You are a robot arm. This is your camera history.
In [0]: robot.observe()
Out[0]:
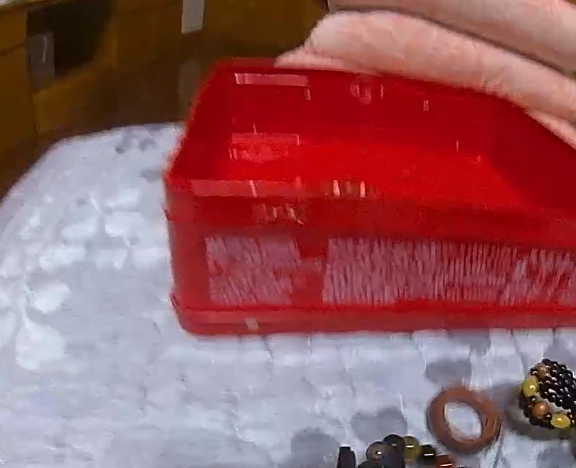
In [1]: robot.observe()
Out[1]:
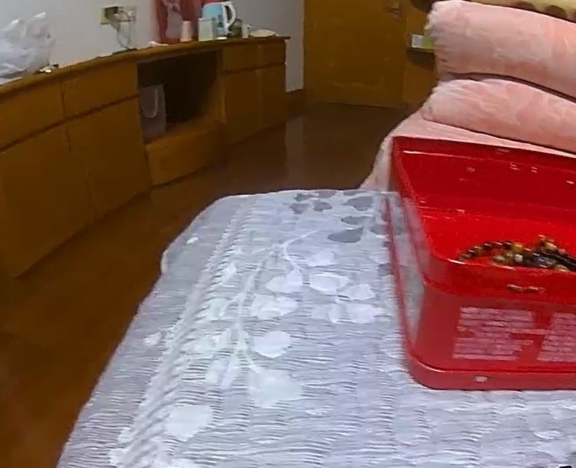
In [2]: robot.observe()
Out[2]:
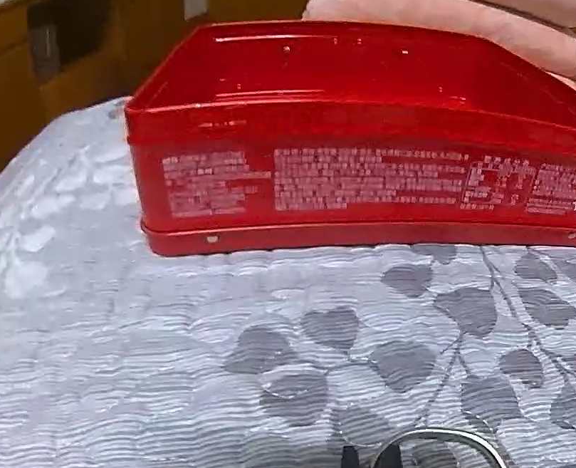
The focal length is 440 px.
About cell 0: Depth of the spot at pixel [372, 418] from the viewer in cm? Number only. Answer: 14.8
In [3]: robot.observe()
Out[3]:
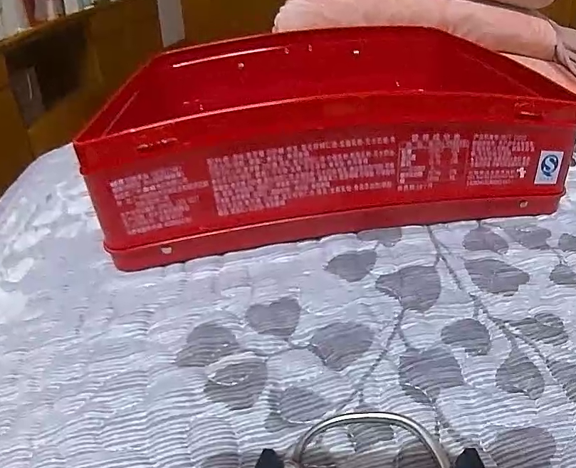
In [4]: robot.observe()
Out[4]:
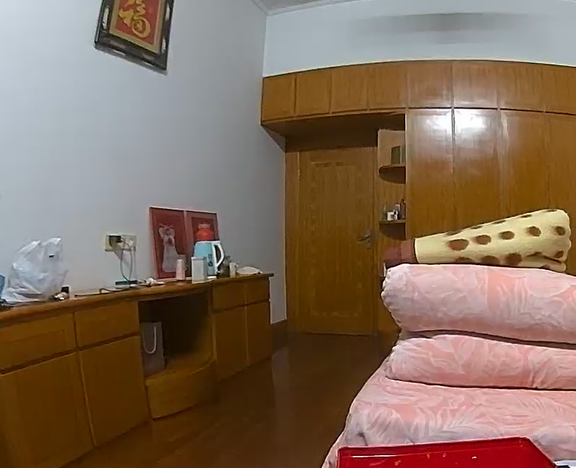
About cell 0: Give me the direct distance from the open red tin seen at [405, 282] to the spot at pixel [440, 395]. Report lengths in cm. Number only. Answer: 4.7
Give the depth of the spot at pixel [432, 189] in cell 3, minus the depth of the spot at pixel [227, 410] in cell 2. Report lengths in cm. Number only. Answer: 6.9
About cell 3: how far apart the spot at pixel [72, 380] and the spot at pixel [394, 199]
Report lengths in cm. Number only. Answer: 16.0
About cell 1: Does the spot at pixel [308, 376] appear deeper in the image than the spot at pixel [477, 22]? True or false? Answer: false
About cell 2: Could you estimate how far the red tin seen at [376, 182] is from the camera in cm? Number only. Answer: 17.7
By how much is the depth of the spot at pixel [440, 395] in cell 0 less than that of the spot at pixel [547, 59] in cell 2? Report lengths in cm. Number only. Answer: 64.4
